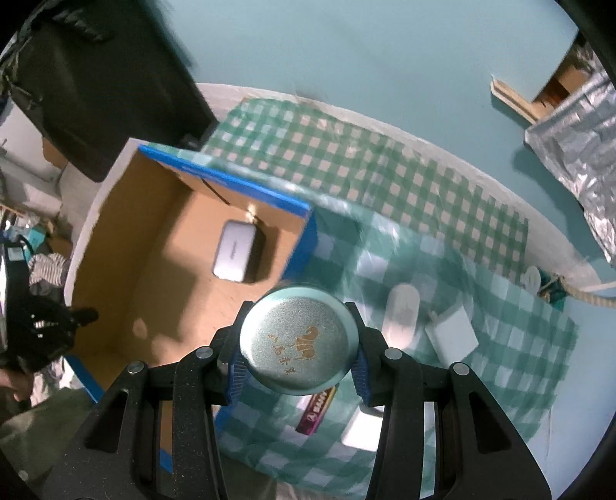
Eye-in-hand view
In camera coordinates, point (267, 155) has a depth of 72.7cm.
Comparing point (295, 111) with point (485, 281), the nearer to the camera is point (485, 281).
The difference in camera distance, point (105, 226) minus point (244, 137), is -53.1cm.
